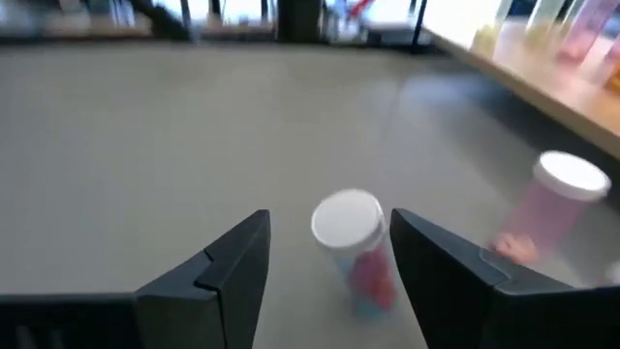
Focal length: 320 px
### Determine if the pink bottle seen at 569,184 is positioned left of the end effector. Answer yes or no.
No.

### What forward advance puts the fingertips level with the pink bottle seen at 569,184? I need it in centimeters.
In the pointing direction, the distance still to close between the jaws and the pink bottle seen at 569,184 is 3.2 cm.

